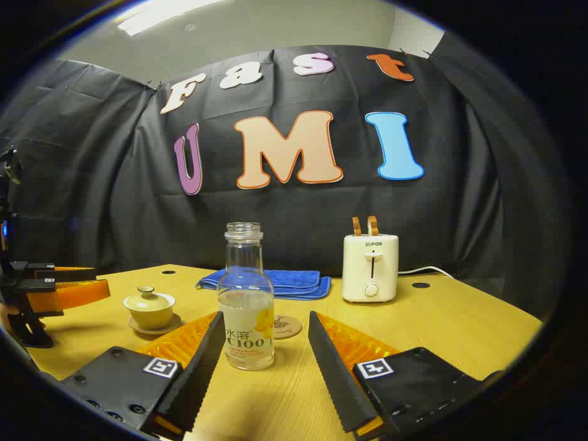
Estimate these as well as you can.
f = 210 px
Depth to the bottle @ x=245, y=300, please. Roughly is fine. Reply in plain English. The photo places the bottle @ x=245, y=300 at a depth of 16 cm.
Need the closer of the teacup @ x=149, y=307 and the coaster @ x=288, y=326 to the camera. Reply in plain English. Checking the teacup @ x=149, y=307 against the coaster @ x=288, y=326, the one with less depth is the teacup.
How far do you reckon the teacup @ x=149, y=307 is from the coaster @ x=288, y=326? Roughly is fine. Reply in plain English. The distance of the teacup @ x=149, y=307 from the coaster @ x=288, y=326 is about 22 cm.
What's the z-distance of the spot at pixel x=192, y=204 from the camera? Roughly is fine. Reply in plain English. The spot at pixel x=192, y=204 appears at a camera distance of 74 cm.
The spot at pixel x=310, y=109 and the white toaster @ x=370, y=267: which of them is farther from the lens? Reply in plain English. Comparing how far the spot at pixel x=310, y=109 and the white toaster @ x=370, y=267 are from the camera, the farther is the spot at pixel x=310, y=109.
